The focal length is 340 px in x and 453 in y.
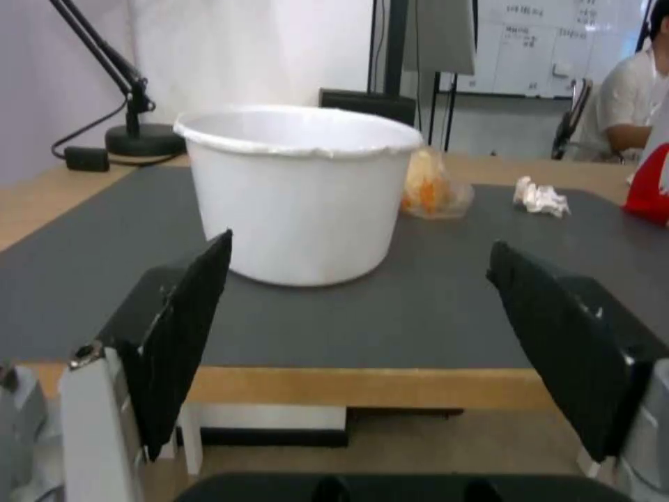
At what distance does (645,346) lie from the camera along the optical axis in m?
0.072

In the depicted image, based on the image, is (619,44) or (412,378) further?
(619,44)

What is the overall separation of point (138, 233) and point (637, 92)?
2432mm

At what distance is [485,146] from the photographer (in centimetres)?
299.3

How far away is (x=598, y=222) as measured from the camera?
0.476m

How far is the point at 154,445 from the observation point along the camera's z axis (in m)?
0.084

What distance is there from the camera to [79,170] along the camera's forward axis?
0.505 m

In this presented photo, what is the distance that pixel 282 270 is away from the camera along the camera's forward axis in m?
0.273

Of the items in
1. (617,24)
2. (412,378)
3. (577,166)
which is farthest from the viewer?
(617,24)

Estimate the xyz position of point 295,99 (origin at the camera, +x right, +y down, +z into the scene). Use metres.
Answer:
(-0.092, -0.271, 0.798)

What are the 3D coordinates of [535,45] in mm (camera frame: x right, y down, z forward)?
(1581, -1212, 2622)

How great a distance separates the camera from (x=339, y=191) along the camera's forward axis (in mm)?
249

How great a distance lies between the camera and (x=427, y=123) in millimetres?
2859

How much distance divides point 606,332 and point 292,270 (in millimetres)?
219

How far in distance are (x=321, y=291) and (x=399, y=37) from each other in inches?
30.66

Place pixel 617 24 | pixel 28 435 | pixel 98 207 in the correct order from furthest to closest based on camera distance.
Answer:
1. pixel 617 24
2. pixel 98 207
3. pixel 28 435

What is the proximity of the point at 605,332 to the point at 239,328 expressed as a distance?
0.695 ft

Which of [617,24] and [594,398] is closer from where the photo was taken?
[594,398]

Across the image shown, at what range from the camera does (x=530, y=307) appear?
10.0 centimetres

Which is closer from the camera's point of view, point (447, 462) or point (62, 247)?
point (62, 247)

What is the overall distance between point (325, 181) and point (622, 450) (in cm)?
19.6

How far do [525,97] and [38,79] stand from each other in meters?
3.057

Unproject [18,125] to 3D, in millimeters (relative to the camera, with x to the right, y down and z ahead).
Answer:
(-717, -214, 753)
